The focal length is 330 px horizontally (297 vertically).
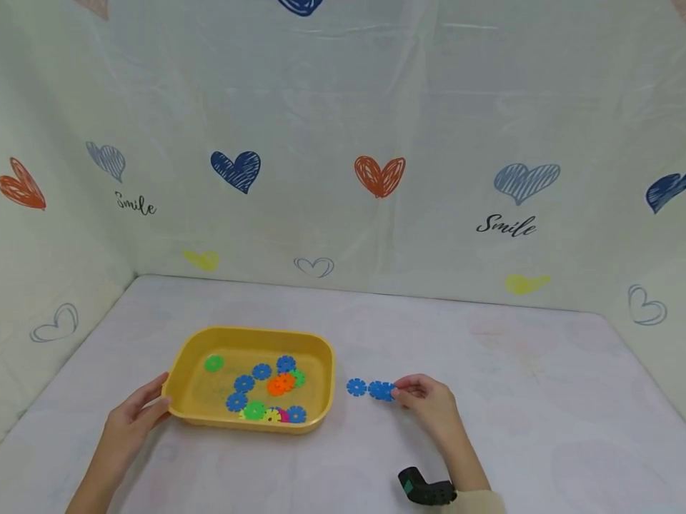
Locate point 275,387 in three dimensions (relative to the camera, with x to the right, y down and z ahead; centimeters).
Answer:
(-10.8, 23.3, 52.6)

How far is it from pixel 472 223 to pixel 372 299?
273mm

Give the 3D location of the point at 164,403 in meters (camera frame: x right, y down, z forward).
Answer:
(-0.240, 0.219, 0.426)

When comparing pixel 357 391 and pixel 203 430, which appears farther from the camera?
pixel 357 391

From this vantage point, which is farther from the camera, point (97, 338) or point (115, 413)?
point (97, 338)

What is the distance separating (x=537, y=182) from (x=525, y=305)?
13.34 inches

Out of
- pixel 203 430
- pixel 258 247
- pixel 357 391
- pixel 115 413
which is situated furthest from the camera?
pixel 258 247

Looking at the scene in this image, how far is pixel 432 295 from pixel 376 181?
0.332 m

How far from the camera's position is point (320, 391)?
53.6 centimetres

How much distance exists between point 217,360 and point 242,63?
1.633ft

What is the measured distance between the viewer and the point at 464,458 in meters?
0.391

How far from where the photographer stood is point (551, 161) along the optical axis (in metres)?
0.467

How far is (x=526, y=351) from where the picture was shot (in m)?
0.636

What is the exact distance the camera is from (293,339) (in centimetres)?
54.0

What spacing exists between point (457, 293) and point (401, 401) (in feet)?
1.013

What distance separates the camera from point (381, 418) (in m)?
0.509

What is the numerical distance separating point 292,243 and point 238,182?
0.162m

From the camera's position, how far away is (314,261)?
652 millimetres

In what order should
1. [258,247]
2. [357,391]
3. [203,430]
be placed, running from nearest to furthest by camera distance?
[203,430], [357,391], [258,247]

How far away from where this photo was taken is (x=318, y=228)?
57.7 cm

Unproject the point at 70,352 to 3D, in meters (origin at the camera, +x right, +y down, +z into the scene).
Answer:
(-0.472, 0.184, 0.537)

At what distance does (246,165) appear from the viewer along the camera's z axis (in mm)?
472
